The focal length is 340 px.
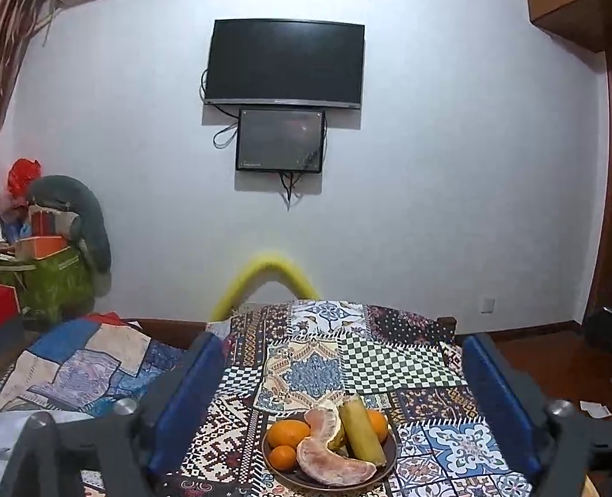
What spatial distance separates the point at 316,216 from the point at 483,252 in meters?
0.94

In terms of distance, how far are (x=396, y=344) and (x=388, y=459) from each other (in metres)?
0.41

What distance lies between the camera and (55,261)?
4.166 feet

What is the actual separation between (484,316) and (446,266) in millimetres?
452

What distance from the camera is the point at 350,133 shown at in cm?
155.4

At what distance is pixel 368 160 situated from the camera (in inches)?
62.42

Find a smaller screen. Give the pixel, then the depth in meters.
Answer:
(281, 140), 1.476 meters

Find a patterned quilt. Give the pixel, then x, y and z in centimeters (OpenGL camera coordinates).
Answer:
(81, 365), at (-67.0, -34.0, -81.4)

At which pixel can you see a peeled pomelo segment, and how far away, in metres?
[336,466], 0.368 metres

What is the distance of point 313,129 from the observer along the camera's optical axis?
1.47 meters

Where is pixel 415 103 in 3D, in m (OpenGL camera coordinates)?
(0.526, 0.721, -1.525)

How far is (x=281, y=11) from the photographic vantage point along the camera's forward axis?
1.40 meters

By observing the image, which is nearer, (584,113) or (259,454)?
(259,454)

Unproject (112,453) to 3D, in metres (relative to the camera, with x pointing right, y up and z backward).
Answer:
(-0.044, -0.044, -0.057)

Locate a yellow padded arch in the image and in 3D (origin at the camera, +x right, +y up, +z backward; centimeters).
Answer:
(269,278), at (-18.1, -14.8, -167.2)

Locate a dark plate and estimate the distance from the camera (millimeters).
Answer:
(392, 463), 391 millimeters

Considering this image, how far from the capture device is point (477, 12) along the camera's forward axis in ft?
4.61

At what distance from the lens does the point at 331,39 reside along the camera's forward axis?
1.38 m

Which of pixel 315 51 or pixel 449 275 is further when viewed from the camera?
pixel 449 275

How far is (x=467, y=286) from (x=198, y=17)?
204.2 cm

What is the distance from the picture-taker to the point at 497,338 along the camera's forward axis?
6.034 ft

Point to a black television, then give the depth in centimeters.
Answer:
(285, 63), 140.0 centimeters
